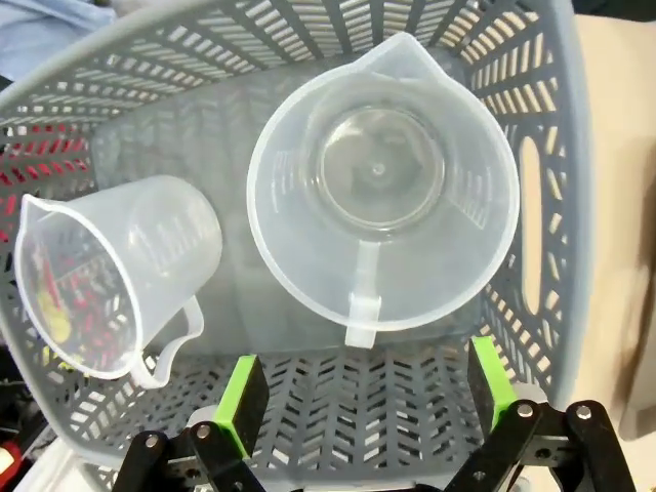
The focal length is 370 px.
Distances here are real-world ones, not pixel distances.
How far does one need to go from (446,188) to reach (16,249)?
0.253 metres

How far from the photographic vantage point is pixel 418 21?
0.152m

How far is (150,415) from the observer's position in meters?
0.225

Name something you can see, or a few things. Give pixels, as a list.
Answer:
- upright beaker (379,185)

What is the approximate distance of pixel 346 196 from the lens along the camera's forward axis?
9.34 inches

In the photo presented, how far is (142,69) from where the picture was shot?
15.6 cm

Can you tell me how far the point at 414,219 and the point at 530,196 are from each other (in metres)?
0.085

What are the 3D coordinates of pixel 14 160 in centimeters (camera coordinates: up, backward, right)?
(5.9, -17.1, -20.4)

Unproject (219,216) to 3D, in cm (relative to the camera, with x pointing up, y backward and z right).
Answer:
(2.5, -25.1, -7.8)

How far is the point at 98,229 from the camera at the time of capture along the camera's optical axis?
140mm

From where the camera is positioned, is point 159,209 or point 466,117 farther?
point 159,209

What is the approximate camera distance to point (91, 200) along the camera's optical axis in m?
0.160

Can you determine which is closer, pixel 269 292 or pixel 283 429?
pixel 283 429

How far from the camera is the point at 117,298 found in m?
0.208

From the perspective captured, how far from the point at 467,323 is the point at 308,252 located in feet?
0.508

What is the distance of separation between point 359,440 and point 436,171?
16.7cm

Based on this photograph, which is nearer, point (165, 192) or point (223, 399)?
point (223, 399)

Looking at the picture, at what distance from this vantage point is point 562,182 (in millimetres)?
118
